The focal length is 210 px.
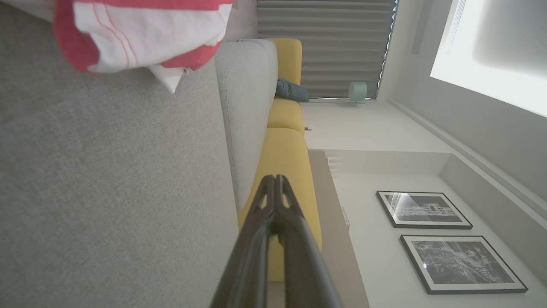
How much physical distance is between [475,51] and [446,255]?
210.8 cm

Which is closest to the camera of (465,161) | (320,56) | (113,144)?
(113,144)

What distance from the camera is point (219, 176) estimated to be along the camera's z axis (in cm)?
37.6

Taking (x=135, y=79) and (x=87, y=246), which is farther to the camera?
(x=135, y=79)

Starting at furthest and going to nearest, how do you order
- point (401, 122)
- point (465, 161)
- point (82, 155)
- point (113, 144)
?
point (401, 122), point (465, 161), point (113, 144), point (82, 155)

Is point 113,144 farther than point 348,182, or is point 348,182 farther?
point 348,182

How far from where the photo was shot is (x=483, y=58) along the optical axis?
1.95 meters

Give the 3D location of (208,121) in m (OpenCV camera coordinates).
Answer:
(-0.100, -0.064, 0.320)

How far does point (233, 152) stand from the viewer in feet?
2.20

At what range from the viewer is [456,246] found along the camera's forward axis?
1435mm

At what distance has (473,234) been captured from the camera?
153.9cm

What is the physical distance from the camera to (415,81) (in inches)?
120.34

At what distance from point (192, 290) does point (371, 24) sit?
4.06 meters

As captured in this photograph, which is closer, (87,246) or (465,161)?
(87,246)

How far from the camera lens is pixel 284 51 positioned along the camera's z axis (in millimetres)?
2605

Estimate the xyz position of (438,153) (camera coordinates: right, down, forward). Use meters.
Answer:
(1.655, -0.100, 2.056)

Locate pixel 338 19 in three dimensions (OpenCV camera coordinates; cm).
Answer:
(100.7, -221.2, 316.6)

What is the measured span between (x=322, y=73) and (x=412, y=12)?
155.3 centimetres

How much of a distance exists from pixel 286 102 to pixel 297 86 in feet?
1.16

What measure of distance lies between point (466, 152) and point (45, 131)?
9.085ft

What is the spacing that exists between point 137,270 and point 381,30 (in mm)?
4160

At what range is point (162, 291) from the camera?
211 mm

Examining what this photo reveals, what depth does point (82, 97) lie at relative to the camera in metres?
0.12
